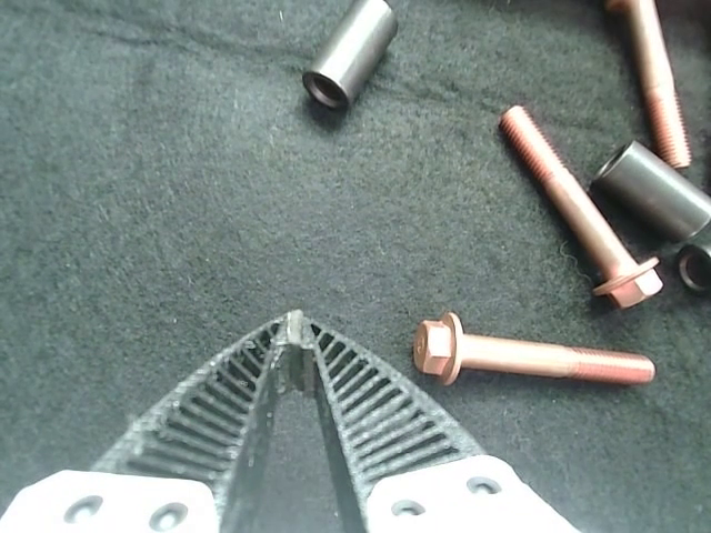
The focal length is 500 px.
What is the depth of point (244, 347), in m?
0.110
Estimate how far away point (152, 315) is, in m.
0.148
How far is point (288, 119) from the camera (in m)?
0.165
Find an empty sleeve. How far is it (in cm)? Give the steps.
Pixel: (350, 53)
Edges: (329, 37), (374, 68)
Apparent size = √((374 - 329)² + (68 - 37)²) = 55 px
Physical size ≈ 1.7 cm
Distance from the camera = focal length · physical size / apparent size = 500 · 1.7 / 55 = 15.5 cm
